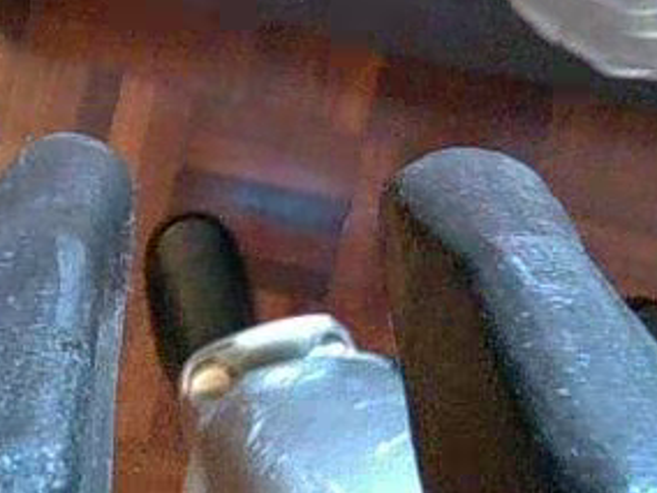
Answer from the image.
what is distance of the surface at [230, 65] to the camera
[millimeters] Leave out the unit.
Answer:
659
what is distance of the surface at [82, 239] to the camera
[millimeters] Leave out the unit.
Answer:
77
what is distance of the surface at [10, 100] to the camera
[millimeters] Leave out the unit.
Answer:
636
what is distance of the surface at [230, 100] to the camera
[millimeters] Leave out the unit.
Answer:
662
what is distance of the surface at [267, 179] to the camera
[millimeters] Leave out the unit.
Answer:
674
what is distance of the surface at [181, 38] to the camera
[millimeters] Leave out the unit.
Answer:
650
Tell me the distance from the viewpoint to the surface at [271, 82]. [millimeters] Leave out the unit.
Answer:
665
